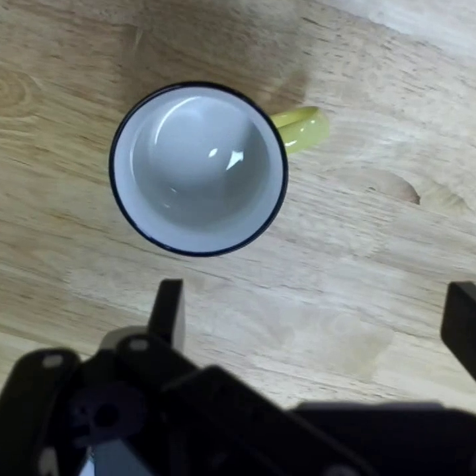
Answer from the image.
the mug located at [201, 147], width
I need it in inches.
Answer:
Looks like 3.7in.
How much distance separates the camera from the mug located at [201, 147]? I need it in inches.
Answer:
That's 13.3in.
